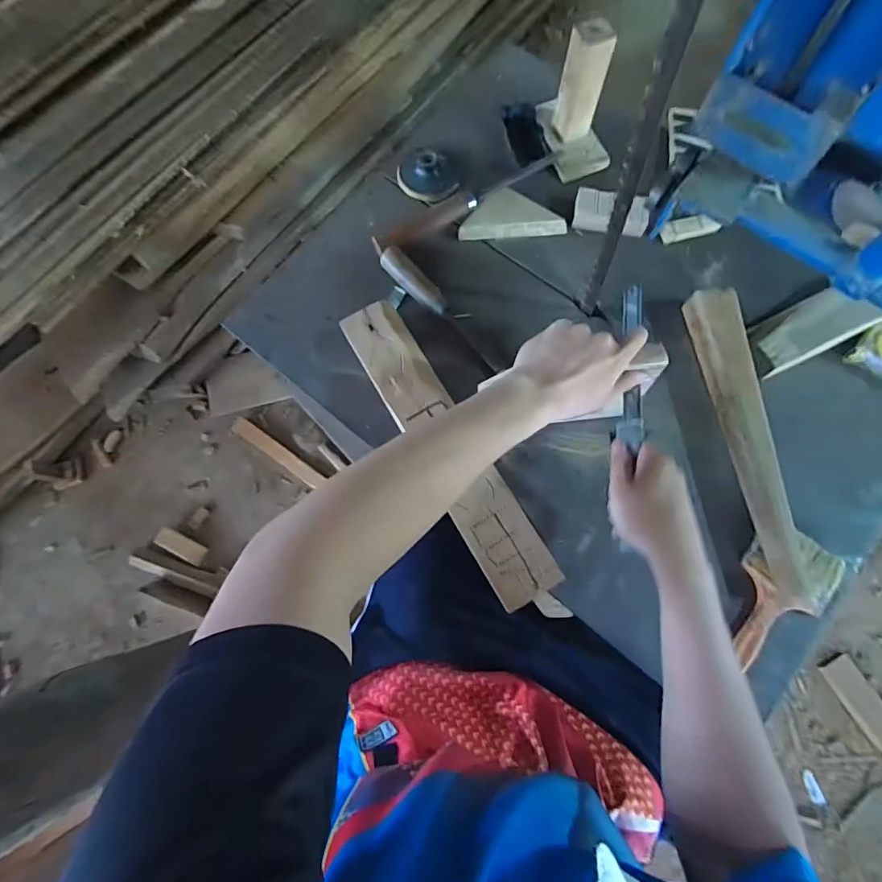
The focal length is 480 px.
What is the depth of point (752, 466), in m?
0.533
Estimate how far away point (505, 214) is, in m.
0.657
